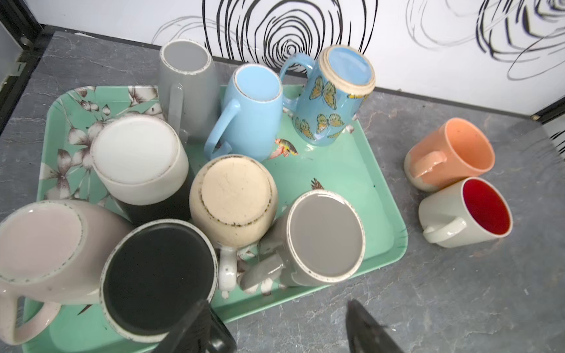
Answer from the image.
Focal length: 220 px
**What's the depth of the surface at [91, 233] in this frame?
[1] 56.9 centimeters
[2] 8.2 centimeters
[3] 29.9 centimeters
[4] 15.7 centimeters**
[4] 15.7 centimeters

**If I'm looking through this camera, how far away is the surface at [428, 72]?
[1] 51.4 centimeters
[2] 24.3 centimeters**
[1] 51.4 centimeters

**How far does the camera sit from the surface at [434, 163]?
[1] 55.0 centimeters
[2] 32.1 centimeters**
[2] 32.1 centimeters

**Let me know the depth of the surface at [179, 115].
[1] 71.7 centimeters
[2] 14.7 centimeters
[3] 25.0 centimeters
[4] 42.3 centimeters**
[3] 25.0 centimeters

